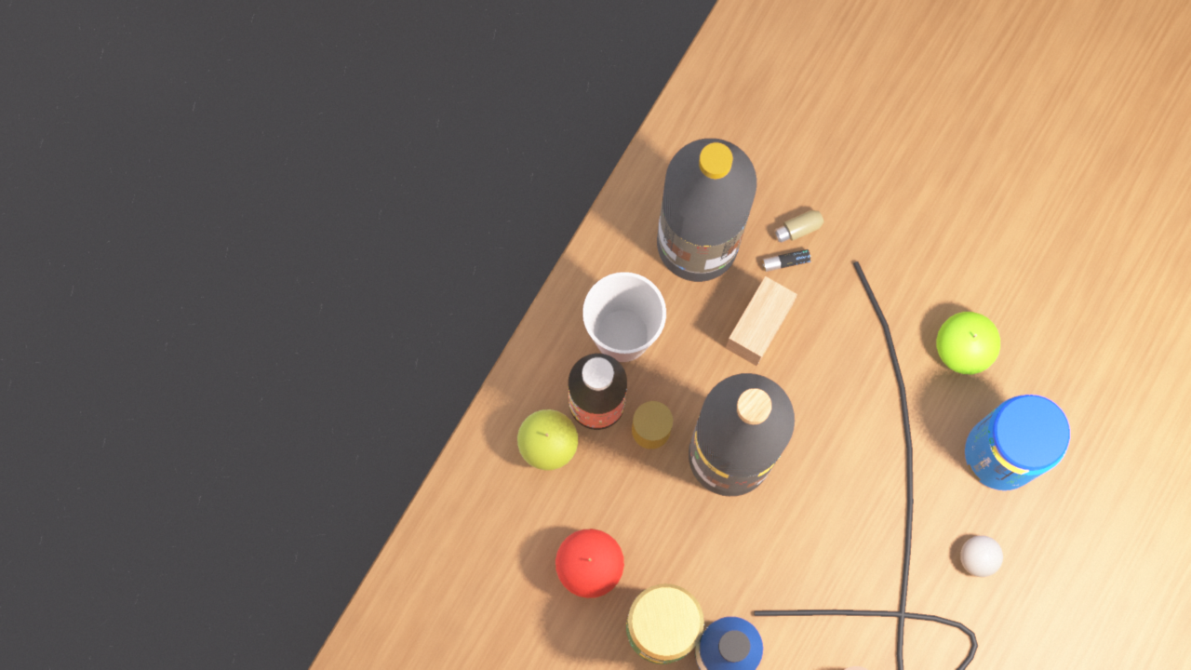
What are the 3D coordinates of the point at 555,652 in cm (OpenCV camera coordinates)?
(-4.2, 32.6, 206.8)

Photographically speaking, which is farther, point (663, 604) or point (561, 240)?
point (561, 240)

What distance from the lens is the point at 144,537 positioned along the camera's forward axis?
2.83 metres

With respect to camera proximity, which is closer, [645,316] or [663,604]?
[663,604]

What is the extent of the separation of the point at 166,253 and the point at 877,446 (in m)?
1.24

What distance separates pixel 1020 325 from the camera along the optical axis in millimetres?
2139

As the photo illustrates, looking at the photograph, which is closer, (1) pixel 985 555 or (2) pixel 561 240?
(1) pixel 985 555

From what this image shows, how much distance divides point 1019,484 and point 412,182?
3.887 feet

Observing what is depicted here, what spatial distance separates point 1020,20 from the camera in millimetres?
2208

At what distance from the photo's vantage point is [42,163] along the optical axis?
9.630ft

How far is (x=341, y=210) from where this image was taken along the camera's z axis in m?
2.92

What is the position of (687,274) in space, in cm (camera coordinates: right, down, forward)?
(9.6, -6.4, 212.0)

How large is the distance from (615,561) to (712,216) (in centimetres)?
37.3

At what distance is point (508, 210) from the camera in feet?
9.59

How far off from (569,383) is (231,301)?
1.03 m

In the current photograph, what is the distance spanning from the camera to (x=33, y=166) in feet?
9.63

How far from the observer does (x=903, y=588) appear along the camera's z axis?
207.7cm
